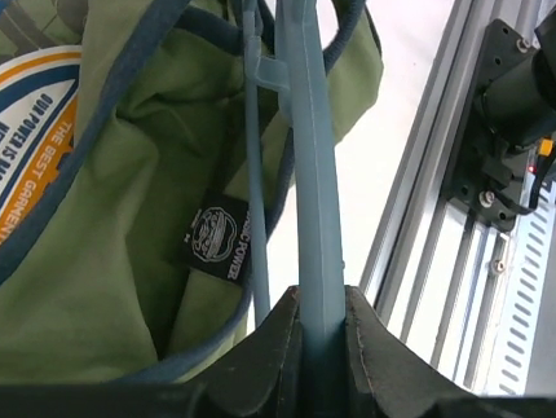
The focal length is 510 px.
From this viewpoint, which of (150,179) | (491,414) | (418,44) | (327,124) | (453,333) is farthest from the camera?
(418,44)

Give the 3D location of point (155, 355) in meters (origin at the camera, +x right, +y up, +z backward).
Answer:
(-0.055, -0.067, -0.232)

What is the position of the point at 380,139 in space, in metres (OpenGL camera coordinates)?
(0.076, 0.051, -0.372)

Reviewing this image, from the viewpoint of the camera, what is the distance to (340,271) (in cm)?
11.3

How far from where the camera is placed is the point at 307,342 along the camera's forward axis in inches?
4.22

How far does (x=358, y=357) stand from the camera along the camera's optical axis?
91 millimetres

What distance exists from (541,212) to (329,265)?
14.64 inches

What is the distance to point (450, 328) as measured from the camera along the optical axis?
13.59 inches

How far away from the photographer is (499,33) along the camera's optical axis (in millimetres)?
449

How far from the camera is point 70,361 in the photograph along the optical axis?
0.226 m

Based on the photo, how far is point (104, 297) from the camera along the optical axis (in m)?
0.226

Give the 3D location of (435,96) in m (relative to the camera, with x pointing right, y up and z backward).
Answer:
(0.128, 0.092, -0.407)

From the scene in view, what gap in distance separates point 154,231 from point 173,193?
2.4 centimetres

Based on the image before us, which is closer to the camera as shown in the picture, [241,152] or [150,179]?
[150,179]

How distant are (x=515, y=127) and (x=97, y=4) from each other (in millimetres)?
307

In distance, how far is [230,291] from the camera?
25.7 cm

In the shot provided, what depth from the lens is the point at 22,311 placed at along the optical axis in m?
0.228

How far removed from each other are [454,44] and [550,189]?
153 mm

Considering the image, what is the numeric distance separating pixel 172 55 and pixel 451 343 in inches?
10.17

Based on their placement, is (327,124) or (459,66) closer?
(327,124)

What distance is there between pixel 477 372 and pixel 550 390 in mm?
75

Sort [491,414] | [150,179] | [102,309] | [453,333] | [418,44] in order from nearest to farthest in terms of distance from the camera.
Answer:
[491,414] < [102,309] < [150,179] < [453,333] < [418,44]

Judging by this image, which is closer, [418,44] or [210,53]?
[210,53]
